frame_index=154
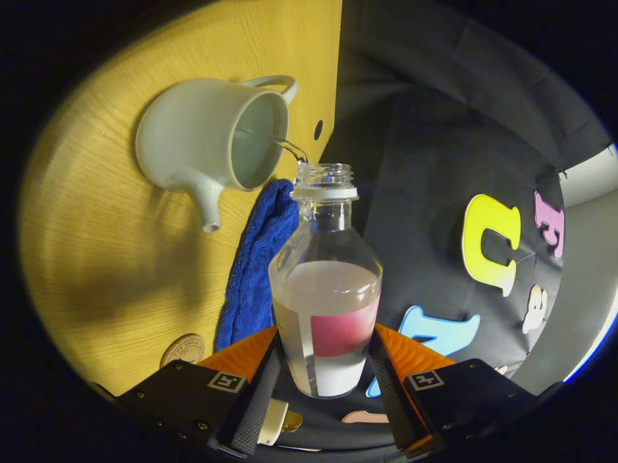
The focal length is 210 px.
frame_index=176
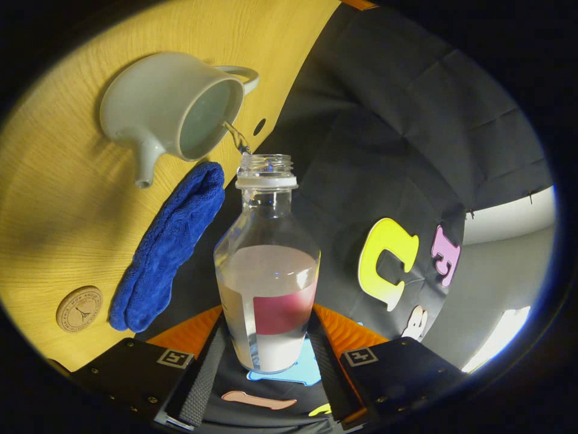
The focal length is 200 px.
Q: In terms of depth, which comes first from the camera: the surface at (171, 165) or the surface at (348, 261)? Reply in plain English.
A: Between the surface at (171, 165) and the surface at (348, 261), the lens is nearest to the surface at (171, 165).
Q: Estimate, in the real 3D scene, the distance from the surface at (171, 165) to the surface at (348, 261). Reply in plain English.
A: Straight-line distance, the surface at (171, 165) to the surface at (348, 261): 502 millimetres.
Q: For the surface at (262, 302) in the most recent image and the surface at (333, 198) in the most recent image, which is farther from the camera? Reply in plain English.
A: Comparing how far the surface at (262, 302) in the most recent image and the surface at (333, 198) in the most recent image are from the camera, the farther is the surface at (333, 198) in the most recent image.
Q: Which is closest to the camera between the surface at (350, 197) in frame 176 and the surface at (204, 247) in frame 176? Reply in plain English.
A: In the depth comparison of the surface at (350, 197) in frame 176 and the surface at (204, 247) in frame 176, the closer one is the surface at (204, 247) in frame 176.
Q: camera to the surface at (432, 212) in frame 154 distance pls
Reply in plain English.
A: The range from the camera to the surface at (432, 212) in frame 154 is 447 millimetres.
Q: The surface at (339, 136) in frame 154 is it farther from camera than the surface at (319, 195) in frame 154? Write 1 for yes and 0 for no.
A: 1
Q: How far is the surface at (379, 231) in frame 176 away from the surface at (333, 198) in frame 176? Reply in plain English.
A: From the surface at (379, 231) in frame 176 to the surface at (333, 198) in frame 176 it is 189 millimetres.
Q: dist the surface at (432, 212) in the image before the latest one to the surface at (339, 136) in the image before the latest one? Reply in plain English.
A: The segment joining the surface at (432, 212) in the image before the latest one and the surface at (339, 136) in the image before the latest one has a length of 337 millimetres.
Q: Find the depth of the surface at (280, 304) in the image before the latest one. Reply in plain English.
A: The surface at (280, 304) in the image before the latest one lies at roughly 86 millimetres from the camera.
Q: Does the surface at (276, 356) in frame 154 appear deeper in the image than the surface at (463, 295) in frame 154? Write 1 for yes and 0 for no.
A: 0
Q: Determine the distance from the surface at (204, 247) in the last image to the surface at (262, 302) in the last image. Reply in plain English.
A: The direct distance between the surface at (204, 247) in the last image and the surface at (262, 302) in the last image works out to 392 millimetres.
